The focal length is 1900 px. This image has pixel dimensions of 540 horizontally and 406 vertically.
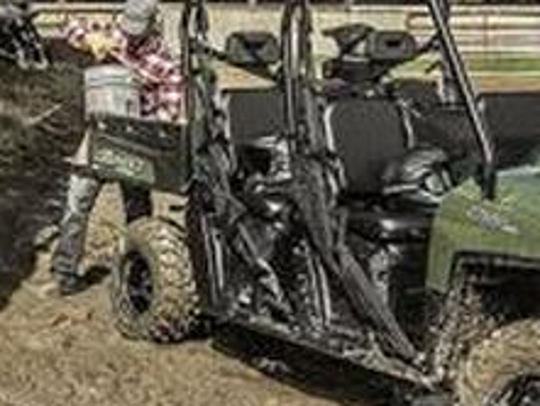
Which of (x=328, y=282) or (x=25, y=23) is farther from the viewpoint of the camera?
(x=25, y=23)

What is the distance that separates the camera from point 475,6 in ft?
78.6

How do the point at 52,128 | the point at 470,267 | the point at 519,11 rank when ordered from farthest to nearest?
1. the point at 52,128
2. the point at 519,11
3. the point at 470,267

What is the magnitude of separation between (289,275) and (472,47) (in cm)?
412

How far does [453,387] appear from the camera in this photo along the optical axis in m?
7.04

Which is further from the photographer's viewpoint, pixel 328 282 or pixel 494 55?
pixel 494 55

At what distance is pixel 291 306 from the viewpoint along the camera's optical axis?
806 cm

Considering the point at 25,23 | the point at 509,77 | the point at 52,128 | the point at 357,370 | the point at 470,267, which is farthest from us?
the point at 25,23

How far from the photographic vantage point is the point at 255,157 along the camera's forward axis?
8632 mm

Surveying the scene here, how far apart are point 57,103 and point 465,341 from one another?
17.7m

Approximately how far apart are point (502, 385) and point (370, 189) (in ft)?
4.58

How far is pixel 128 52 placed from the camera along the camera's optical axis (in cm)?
1066

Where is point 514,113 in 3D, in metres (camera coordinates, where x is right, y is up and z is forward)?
(1.01, 0.37, 8.04)

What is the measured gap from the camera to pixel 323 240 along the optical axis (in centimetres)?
768

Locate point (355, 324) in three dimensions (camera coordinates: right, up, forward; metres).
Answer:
(0.34, -0.48, 7.69)

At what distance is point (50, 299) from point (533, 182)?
13.5 ft

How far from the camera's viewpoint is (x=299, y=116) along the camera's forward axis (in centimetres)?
789

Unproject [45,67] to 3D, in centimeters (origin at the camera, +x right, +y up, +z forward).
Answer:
(-341, 206, 2873)

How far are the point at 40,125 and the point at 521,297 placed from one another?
47.8 feet

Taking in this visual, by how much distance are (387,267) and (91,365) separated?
174cm

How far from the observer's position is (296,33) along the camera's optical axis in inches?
313

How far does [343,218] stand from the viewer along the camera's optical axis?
302 inches

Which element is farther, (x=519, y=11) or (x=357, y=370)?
(x=519, y=11)
